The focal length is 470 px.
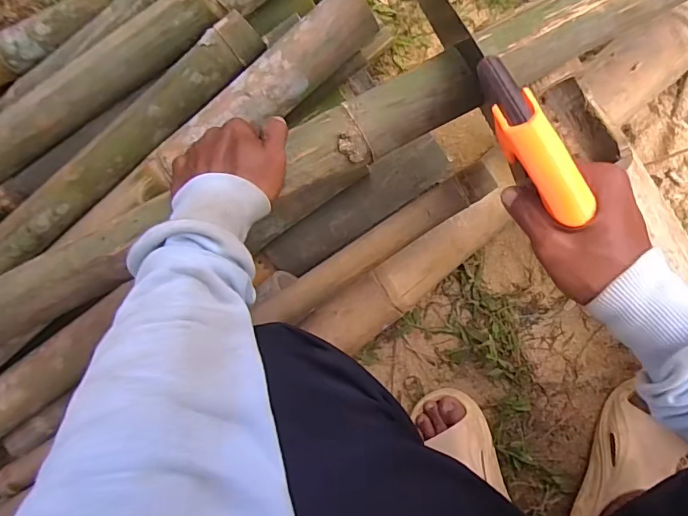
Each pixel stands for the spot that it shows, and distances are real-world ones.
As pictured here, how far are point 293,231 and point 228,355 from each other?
0.266 m

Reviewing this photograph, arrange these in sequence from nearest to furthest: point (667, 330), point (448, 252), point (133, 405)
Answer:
1. point (667, 330)
2. point (133, 405)
3. point (448, 252)

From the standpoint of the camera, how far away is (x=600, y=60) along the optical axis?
20.88 inches

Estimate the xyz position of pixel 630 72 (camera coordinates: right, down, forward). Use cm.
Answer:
(33.7, -21.7, 50.7)

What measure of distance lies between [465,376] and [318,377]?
323 millimetres

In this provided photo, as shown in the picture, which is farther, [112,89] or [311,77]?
[112,89]

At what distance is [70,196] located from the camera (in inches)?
22.32

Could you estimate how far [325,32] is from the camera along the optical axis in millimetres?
510

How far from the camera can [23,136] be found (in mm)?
620

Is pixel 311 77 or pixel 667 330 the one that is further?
pixel 311 77

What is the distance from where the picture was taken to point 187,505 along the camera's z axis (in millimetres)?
292

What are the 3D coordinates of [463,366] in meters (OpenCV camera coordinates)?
(0.168, 0.149, 0.635)

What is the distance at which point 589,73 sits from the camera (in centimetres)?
52.3

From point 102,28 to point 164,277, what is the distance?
0.486m

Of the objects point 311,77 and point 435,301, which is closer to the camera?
point 311,77

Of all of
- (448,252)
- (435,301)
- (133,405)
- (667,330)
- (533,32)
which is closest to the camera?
(667,330)

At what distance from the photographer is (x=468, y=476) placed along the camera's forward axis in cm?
43.5

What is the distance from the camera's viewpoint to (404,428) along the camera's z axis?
0.425 meters

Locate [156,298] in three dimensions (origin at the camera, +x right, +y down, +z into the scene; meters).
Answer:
(-0.122, 0.027, 0.335)

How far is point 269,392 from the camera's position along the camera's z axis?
346 mm

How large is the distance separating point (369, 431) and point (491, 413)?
0.968 feet

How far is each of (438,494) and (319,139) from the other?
33.1 cm

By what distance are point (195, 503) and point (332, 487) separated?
10.7cm
